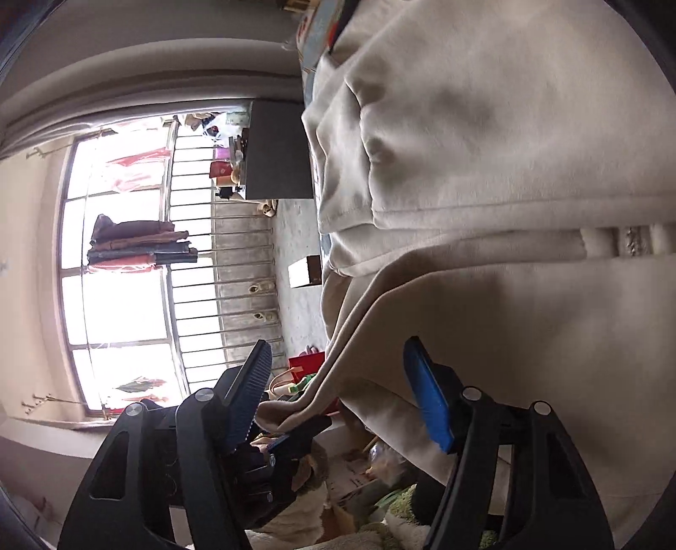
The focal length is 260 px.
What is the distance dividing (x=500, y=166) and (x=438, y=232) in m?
0.042

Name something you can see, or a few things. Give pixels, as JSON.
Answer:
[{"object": "barred window", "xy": [140, 271]}]

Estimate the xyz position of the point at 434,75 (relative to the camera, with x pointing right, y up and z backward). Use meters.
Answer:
(0.052, 0.106, -0.097)

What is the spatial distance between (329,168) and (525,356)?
18.3 centimetres

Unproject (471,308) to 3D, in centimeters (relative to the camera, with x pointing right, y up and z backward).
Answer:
(5.7, -1.2, -9.7)

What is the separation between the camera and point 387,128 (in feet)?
0.400

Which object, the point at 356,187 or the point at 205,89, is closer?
the point at 356,187

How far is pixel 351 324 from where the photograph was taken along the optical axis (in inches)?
5.36

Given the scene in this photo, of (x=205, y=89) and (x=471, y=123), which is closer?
(x=471, y=123)

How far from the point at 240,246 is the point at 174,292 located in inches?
29.74

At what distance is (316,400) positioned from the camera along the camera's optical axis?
0.429 feet

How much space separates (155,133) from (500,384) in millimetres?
2911

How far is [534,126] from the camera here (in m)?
0.061

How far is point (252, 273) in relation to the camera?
2368 mm

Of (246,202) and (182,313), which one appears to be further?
(246,202)

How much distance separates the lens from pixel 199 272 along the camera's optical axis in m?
2.131

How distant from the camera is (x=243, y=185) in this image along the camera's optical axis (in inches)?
50.82

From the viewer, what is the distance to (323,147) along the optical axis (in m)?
0.201
